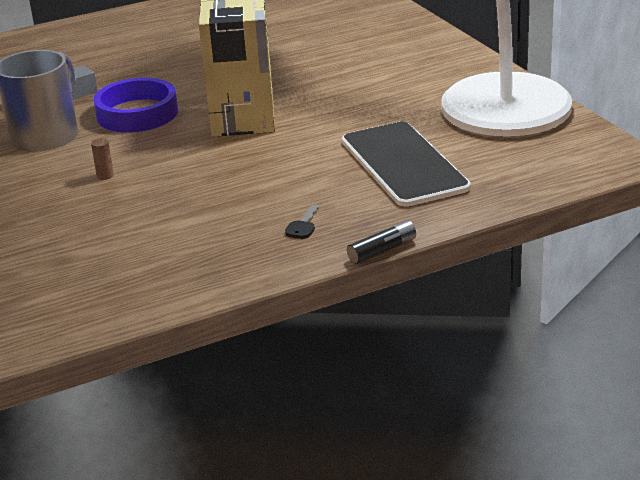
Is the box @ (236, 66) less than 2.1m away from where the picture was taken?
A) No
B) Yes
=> B
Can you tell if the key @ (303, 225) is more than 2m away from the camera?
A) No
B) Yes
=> A
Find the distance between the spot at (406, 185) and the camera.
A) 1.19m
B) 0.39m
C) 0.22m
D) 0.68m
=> A
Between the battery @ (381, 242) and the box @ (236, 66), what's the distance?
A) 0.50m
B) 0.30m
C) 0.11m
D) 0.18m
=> B
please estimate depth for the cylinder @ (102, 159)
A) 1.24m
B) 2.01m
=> A
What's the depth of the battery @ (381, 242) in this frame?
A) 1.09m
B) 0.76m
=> A
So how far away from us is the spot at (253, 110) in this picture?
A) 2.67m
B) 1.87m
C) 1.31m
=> C
